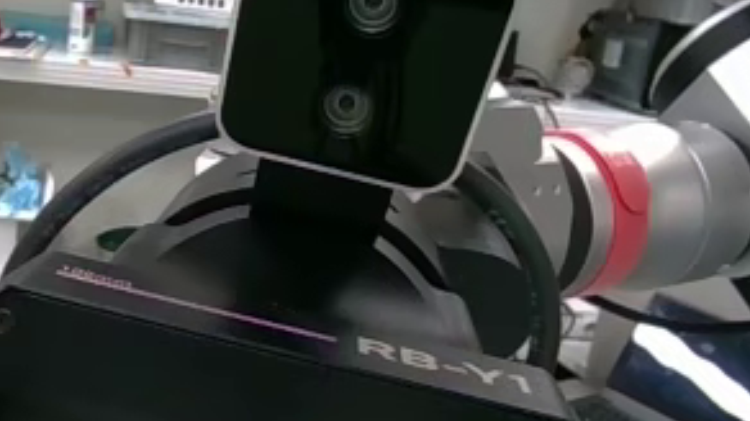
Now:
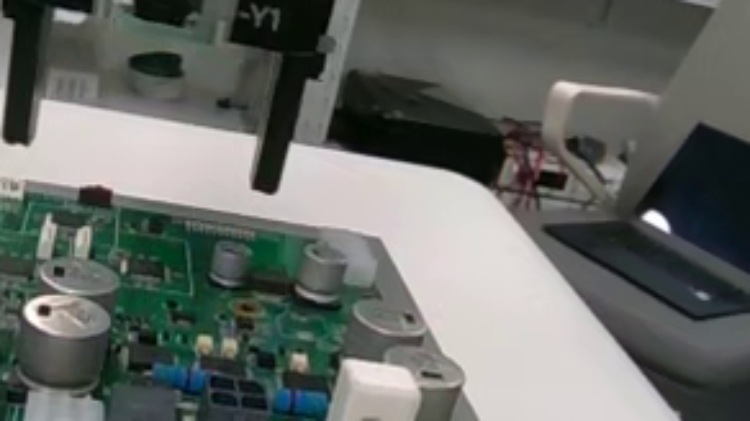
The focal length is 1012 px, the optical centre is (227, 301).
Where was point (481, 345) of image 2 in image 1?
out of view
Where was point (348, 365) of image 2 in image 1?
out of view
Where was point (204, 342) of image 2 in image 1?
out of view
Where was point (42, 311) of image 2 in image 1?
out of view
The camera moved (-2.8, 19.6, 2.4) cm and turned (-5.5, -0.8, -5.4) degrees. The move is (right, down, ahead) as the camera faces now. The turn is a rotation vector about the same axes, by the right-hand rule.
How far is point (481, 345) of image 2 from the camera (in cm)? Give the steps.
Same point in image 1: out of view, so can't triangulate
Estimated depth ≈ 63.5 cm
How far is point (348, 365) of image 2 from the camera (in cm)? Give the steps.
Same point in image 1: out of view, so can't triangulate
Estimated depth ≈ 19.2 cm
